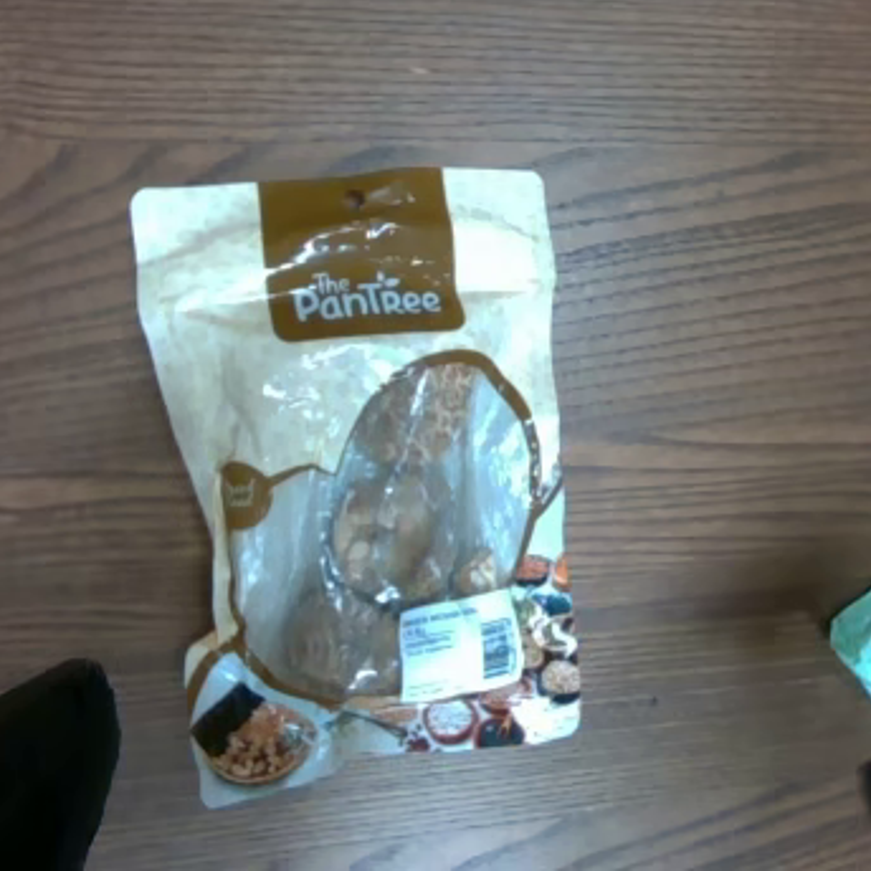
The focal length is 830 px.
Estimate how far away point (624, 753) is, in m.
0.355
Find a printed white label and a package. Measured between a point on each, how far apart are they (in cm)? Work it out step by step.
Printed white label: at (462, 634), depth ≈ 31.5 cm
Package: at (348, 292), depth ≈ 29.6 cm
Difference across the image ≈ 13.4 cm
Depth difference = 31.5 - 29.6 = 1.9 cm
Straight-line distance = sqrt(difference across the image^2 + depth difference^2) = sqrt(13.4^2 + 1.9^2) = 13.5 cm
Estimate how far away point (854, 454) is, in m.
0.371
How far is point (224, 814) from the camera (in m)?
0.322
